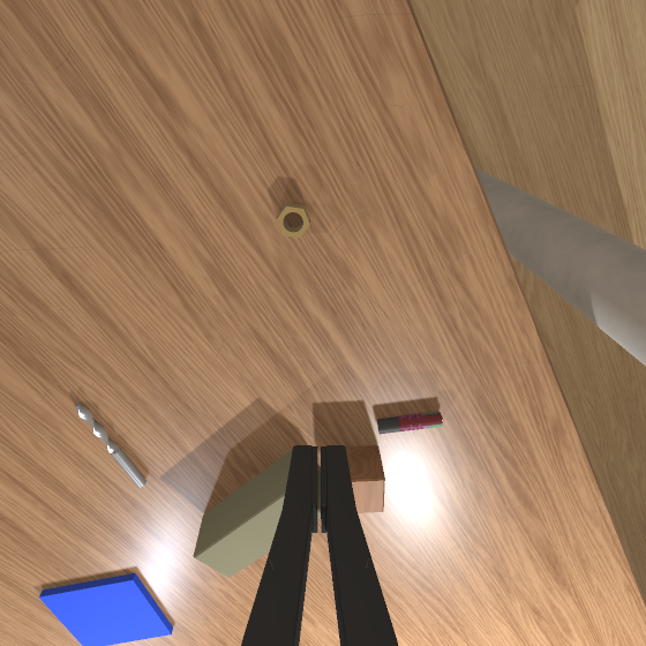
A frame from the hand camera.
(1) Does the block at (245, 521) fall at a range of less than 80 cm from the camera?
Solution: yep
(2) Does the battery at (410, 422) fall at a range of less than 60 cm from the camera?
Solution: yep
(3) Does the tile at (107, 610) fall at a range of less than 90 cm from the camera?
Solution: yep
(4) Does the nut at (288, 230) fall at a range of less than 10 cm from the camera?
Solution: nope
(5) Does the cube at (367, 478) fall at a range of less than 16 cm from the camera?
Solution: nope
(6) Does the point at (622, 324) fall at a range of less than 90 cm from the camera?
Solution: yep
